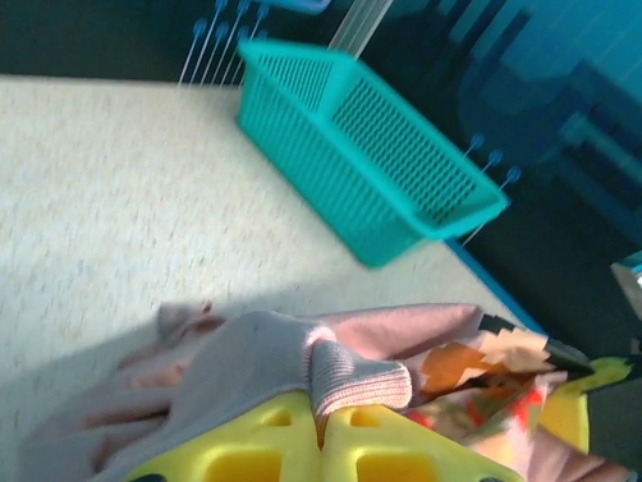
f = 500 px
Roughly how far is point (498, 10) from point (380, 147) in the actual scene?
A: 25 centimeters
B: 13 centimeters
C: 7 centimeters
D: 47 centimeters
A: 25 centimeters
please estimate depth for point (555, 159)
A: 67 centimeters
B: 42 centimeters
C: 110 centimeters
A: 67 centimeters
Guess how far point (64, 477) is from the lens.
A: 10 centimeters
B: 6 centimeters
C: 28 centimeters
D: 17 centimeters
C: 28 centimeters
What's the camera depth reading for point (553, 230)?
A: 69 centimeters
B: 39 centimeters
A: 69 centimeters
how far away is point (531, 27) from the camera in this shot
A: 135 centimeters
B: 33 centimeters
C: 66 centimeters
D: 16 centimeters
C: 66 centimeters
